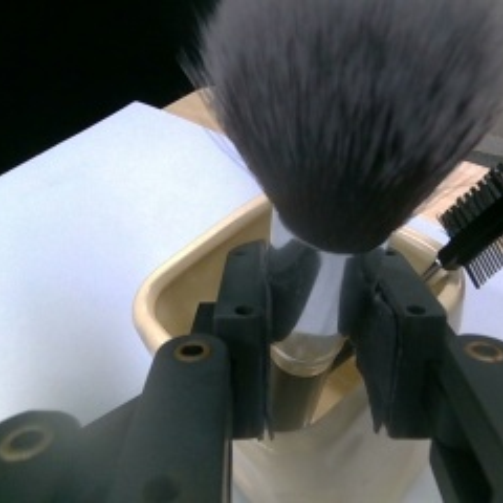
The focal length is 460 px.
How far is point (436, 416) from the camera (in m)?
0.073
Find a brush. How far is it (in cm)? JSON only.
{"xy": [497, 223], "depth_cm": 11.0}
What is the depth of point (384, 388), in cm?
8.0
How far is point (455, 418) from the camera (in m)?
0.066
